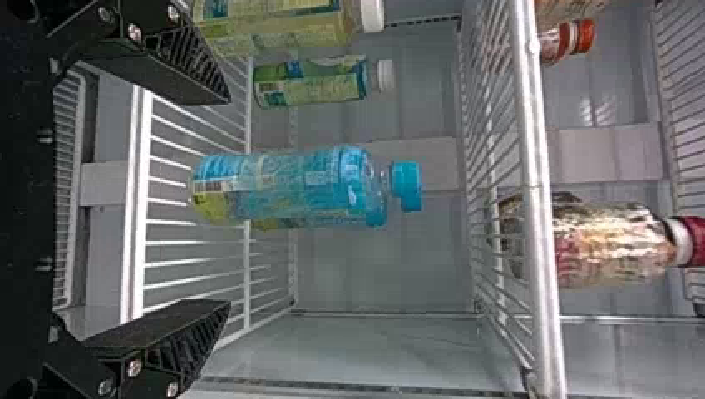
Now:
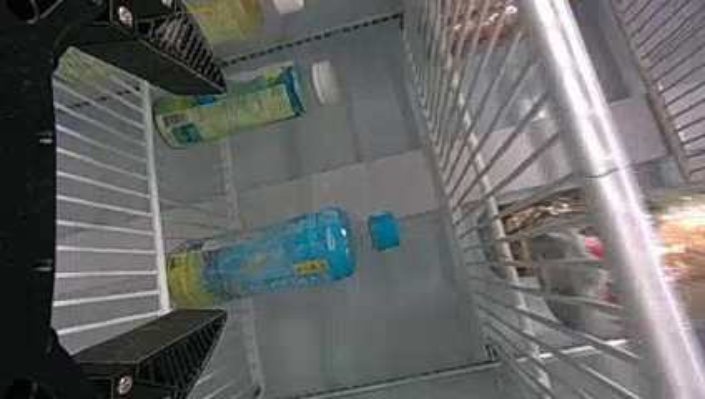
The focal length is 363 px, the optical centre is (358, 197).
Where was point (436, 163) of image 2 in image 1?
[463, 151]
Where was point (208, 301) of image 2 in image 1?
[276, 226]
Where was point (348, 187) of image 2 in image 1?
[388, 158]
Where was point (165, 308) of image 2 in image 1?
[247, 224]
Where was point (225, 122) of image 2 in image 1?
[305, 95]
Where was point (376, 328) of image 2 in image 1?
[390, 273]
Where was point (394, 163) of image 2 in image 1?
[430, 145]
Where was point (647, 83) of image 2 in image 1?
[663, 113]
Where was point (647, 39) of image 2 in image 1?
[673, 73]
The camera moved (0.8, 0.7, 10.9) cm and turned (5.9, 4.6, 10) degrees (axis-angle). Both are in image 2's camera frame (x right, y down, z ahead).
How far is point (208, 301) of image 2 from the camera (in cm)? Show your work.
Match in image 1: (276, 226)
Lens distortion: small
Without the rotation = (276, 226) rotated by (-5.9, -4.6, -10) degrees = (253, 282)
Parallax in x = 253 − 208 = 45 px
Pixels from centre = 253 − 358 = -105 px
Depth = (focal length × move right − pixels from centre × move ahead) / parallax = (363 × 0.8 − (-105) × 10.9) / 45 = (290.4 − (-1144.5)) / 45 = 1434.9 / 45 = 31.9 cm
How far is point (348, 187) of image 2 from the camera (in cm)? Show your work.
Match in image 1: (388, 158)
Lens distortion: small
Without the rotation = (388, 158) rotated by (-5.9, -4.6, -10) degrees = (355, 193)
Parallax in x = 355 − 348 = 7 px, too small to triangulate
Depth ≈ 48.5 cm
